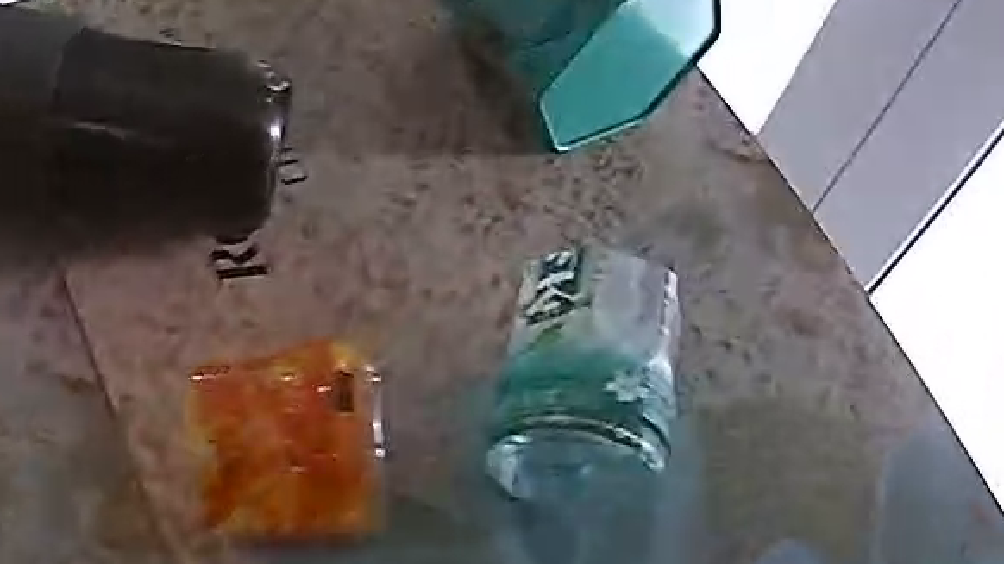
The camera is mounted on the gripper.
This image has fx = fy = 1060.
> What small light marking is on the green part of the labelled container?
It has a small white flower-like shape on it.
> Determine the physical width of the orange jar @ [288, 438].
58 millimeters
> Which lies at the greater depth: the teal hexagonal container @ [582, 7] or the orange jar @ [288, 438]?
It would be the teal hexagonal container.
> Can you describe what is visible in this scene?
Several objects rest on a mottled brownish surface, seen from above at a tilt. There is a dark cylindrical object at the upper left, a teal angular object at the top, an orange squarish item at the lower left, and a clear and green container with a label to the right of it. Bright white and grey areas show beyond the surface's edge on the right.
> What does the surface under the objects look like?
It is a brownish, mottled surface with darker speckles and some dark lettering on it.
